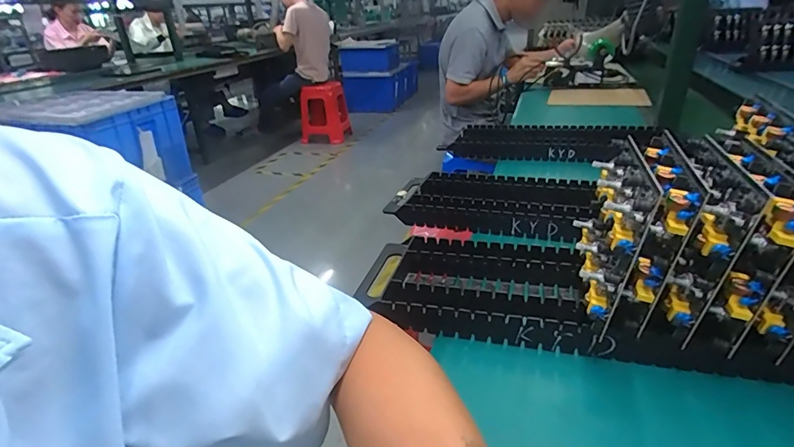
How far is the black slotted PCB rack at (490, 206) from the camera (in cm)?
65.0
